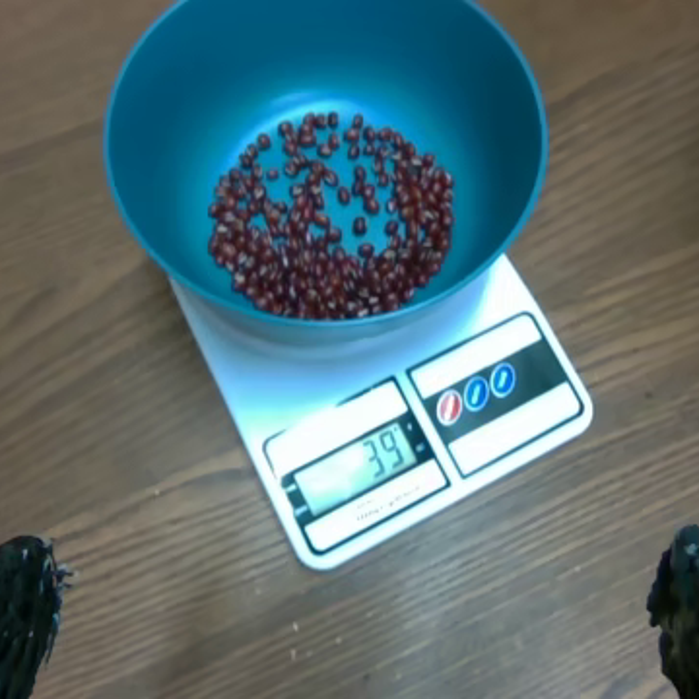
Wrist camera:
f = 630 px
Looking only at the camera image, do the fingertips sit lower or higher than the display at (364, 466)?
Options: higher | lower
lower
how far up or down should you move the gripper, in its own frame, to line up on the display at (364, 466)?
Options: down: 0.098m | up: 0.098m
down: 0.098m
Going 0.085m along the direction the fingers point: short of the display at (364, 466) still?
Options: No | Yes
Yes
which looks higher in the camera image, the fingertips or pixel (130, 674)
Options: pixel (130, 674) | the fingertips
the fingertips
